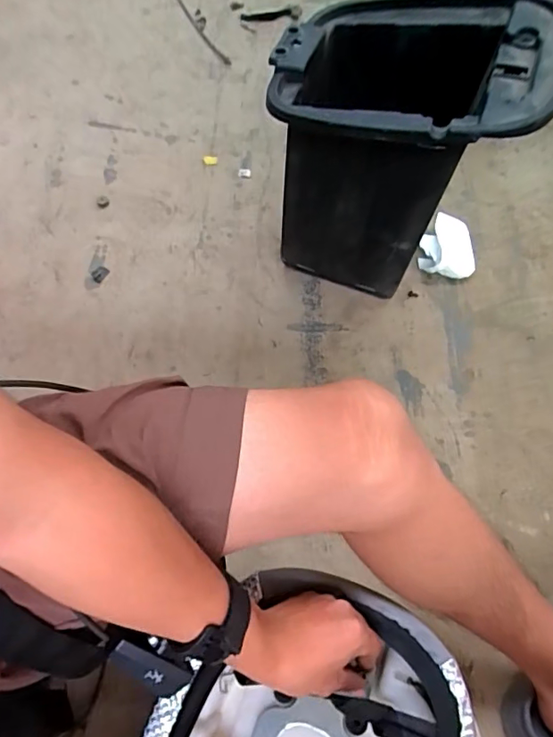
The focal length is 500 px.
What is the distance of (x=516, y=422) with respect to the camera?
70.5 centimetres

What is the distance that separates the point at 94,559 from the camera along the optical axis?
0.28 metres

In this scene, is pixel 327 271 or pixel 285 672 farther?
pixel 327 271

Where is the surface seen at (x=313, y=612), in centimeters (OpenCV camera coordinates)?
(3.1, 20.2, 41.3)

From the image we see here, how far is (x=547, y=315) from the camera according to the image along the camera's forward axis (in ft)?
2.58

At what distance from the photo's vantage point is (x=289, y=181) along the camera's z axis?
0.64m

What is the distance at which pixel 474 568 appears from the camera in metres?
0.44

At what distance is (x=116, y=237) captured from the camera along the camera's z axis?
33.18 inches

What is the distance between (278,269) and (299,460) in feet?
1.71

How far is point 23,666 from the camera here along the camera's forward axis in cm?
37.0

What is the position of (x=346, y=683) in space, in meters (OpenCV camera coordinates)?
(0.060, 0.268, 0.424)

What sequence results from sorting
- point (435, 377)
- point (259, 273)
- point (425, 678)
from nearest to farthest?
point (425, 678), point (435, 377), point (259, 273)

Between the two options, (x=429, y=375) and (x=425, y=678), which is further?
(x=429, y=375)

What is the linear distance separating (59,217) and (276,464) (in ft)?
2.29

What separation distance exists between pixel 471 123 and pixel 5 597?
0.55 m

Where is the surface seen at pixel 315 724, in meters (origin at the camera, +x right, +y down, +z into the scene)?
(0.035, 0.324, 0.451)

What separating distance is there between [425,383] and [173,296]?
1.346 ft

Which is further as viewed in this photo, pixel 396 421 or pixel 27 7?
pixel 27 7

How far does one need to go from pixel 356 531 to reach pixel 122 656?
0.19 m

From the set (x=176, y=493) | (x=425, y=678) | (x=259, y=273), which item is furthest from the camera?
(x=259, y=273)

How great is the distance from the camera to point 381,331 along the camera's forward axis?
0.77 metres

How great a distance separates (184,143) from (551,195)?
0.68 metres

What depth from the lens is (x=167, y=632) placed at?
341 millimetres
